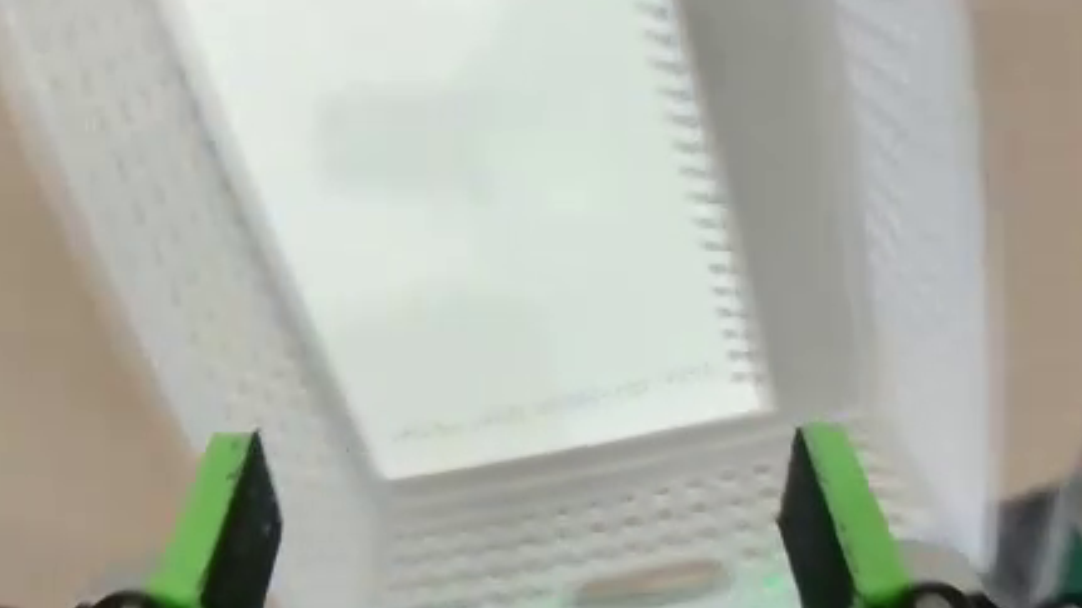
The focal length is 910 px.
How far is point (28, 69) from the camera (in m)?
0.18
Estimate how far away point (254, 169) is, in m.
0.27
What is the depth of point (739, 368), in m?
0.30
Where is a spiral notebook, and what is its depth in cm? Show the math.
Position in the image: (428, 31)
Edges: (244, 201), (692, 75)
Apparent span = sqrt((692 - 244)^2 + (201 - 75)^2) = 465 px
Actual span ≈ 14.3 cm
Distance = focal length * actual span / apparent span = 910 * 14.3 / 465 = 28.0 cm
